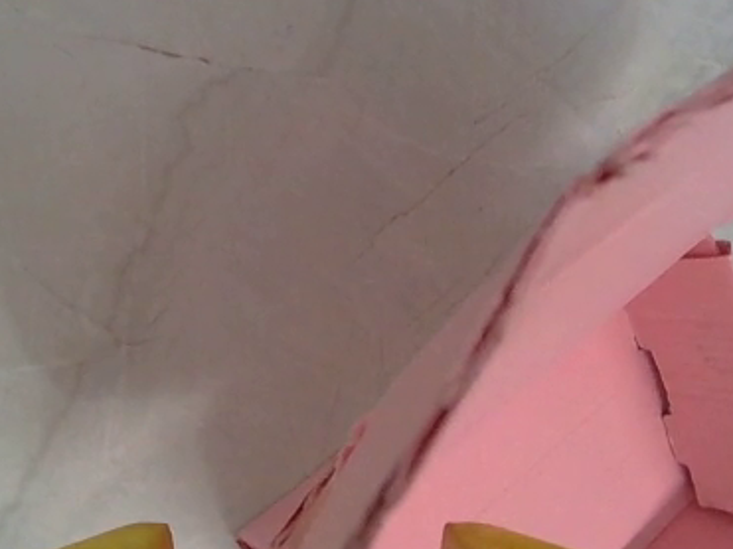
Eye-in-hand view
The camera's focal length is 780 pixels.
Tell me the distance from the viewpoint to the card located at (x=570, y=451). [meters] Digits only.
0.252
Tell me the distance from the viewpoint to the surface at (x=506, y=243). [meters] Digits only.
0.236
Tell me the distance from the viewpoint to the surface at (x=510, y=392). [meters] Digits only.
0.237
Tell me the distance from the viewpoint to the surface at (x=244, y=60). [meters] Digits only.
0.190
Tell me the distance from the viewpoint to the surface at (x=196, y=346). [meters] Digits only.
0.186
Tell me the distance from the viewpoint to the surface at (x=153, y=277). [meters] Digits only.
0.180
